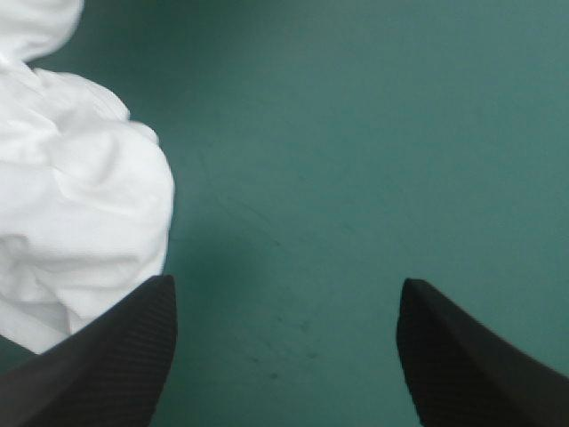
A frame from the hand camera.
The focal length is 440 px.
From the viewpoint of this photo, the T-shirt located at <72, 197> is two hundred sixty-five millimetres away.
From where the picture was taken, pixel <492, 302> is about three hundred seventy-one millimetres away.
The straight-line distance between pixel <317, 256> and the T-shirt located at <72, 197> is one hundred eighty millimetres.
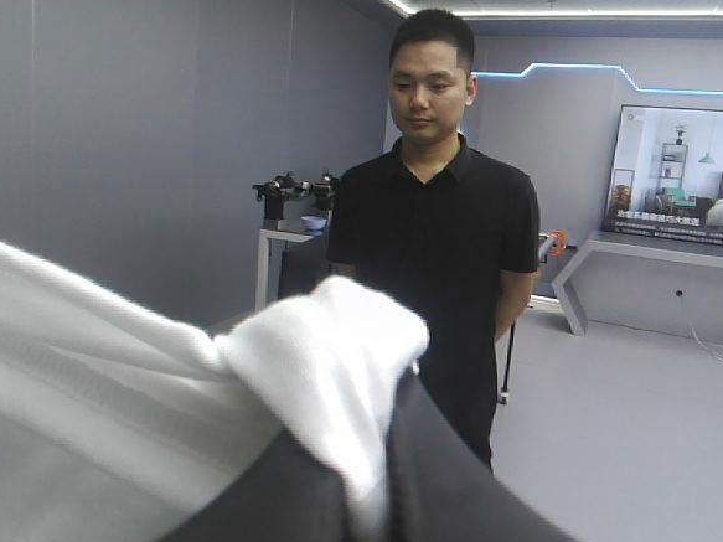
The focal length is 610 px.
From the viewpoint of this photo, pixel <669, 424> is three thousand three hundred thirty-eight millimetres away.
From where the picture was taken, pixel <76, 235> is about two thousand five hundred ninety-three millimetres away.
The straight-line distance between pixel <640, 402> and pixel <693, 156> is two thousand two hundred ninety-six millimetres.
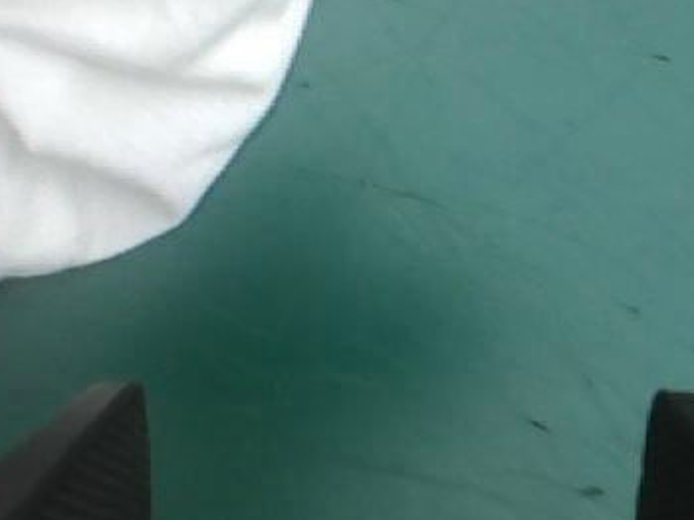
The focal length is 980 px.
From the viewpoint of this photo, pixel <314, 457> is two hundred twenty-three millimetres away.
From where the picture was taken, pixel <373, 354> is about two hundred twenty-three millimetres away.
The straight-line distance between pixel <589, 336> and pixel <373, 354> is fifty millimetres.
